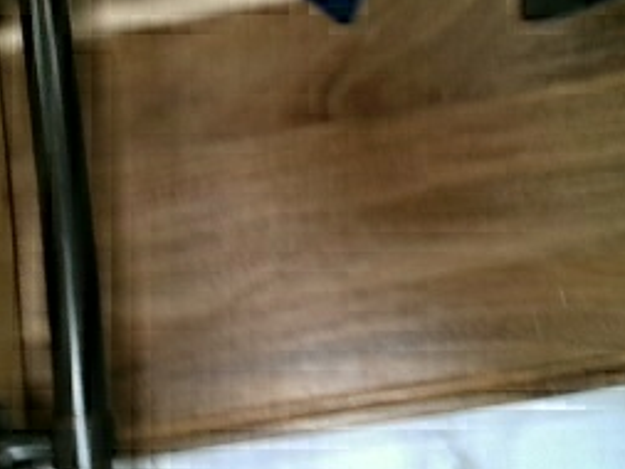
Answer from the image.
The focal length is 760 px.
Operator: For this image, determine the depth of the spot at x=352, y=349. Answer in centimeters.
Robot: About 36.8 centimeters
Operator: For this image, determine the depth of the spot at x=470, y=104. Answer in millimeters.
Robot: About 382 millimeters
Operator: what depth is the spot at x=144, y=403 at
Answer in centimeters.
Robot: About 37.0 centimeters
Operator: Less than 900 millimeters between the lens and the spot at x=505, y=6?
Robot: Yes
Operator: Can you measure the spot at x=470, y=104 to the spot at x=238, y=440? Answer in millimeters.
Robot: About 200 millimeters
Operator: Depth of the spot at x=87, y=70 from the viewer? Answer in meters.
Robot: About 0.395 meters
